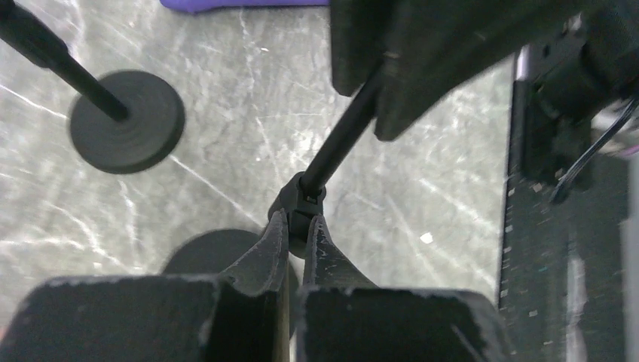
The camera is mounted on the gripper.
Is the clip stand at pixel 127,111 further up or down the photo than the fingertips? Up.
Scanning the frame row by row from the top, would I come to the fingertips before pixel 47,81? No.
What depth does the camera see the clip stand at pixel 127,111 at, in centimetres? ~31.3 cm.
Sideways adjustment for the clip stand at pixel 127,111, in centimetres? 18.1 cm left.
